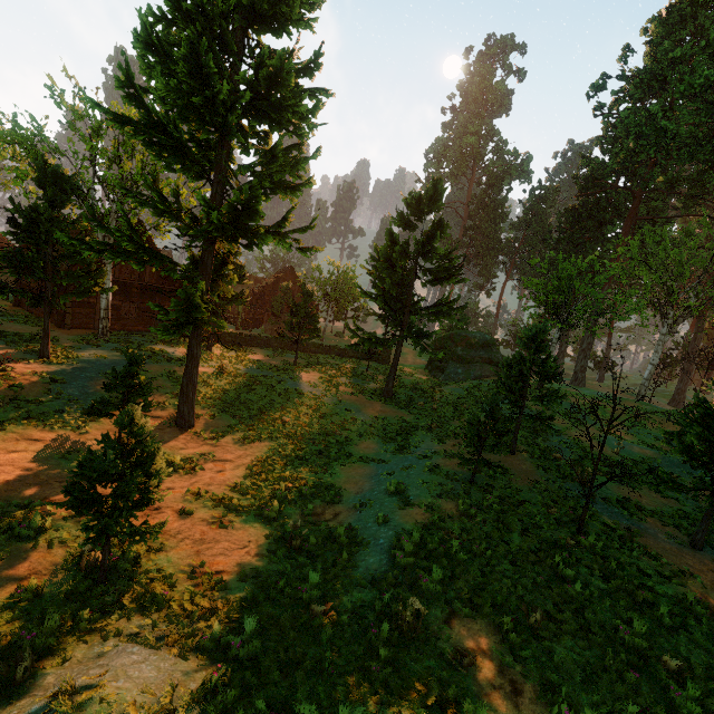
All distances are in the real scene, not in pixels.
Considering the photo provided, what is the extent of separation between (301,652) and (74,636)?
3762mm

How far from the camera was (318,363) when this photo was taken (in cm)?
3128

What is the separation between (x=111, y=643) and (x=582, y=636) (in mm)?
8740

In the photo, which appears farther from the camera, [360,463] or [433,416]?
[433,416]

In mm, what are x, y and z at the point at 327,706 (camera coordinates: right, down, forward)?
(-416, 4921, 5023)

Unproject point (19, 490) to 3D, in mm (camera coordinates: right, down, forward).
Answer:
(-8811, 3481, 9320)

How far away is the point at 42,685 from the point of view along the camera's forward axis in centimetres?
485

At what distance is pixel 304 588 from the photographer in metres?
7.68

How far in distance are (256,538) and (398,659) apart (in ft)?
17.0

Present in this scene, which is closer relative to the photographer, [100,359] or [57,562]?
[57,562]

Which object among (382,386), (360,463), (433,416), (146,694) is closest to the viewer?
(146,694)

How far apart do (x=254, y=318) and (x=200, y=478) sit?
31.1m

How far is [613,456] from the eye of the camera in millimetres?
17906

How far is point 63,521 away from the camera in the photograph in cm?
863

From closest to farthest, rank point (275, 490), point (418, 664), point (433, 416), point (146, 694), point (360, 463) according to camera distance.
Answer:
1. point (146, 694)
2. point (418, 664)
3. point (275, 490)
4. point (360, 463)
5. point (433, 416)

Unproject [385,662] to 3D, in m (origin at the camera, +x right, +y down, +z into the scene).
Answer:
(0.47, 5.05, 5.91)

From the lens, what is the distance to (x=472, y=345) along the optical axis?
107 feet

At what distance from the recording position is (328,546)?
32.2 feet

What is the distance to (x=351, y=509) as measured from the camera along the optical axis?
12062 mm

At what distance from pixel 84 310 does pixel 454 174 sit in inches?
2486

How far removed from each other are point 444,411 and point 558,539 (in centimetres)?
1299

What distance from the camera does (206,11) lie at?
34.6 ft

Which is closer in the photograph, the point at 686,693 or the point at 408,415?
the point at 686,693
